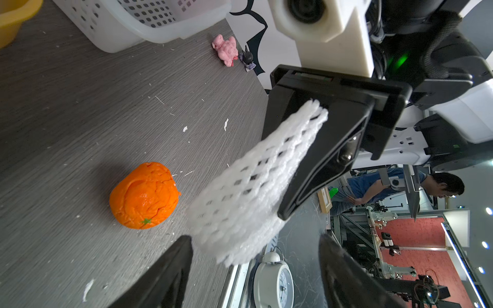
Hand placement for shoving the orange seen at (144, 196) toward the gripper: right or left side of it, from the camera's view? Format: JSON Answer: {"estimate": "left"}
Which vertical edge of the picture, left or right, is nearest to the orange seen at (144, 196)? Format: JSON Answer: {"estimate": "left"}
